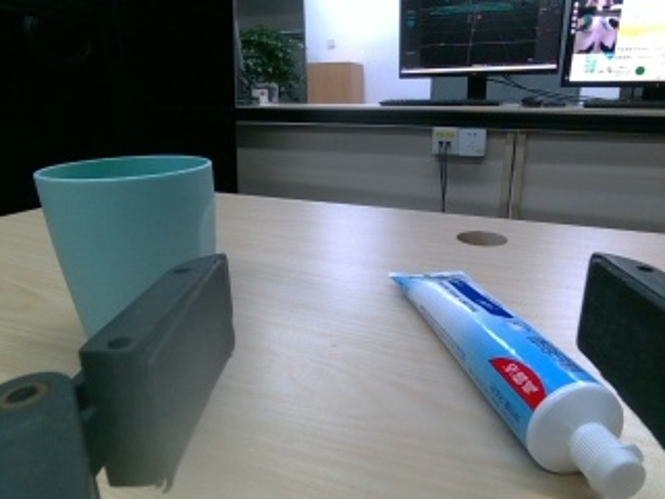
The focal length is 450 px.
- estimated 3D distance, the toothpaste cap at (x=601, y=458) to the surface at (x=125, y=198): 21.6 cm
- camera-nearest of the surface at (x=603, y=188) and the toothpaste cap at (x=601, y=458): The toothpaste cap at (x=601, y=458)
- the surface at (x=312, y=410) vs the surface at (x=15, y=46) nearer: The surface at (x=312, y=410)
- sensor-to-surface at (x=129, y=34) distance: 129.2 cm
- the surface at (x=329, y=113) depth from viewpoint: 138.4 cm
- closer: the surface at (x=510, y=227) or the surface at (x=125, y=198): The surface at (x=125, y=198)
